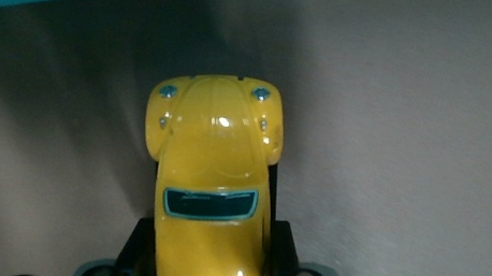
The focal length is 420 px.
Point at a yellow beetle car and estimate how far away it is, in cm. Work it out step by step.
Pixel: (213, 126)
Endpoints: (155, 214), (269, 209)
Size in the image = √((269 − 155)² + (214 − 209)²) = 114 px
Actual size ≈ 3.8 cm
Depth = focal length × actual size / size in the image = 420 × 3.8 / 114 = 14.0 cm
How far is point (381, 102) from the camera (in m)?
0.162
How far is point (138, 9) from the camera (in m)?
0.156
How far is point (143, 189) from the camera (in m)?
0.170
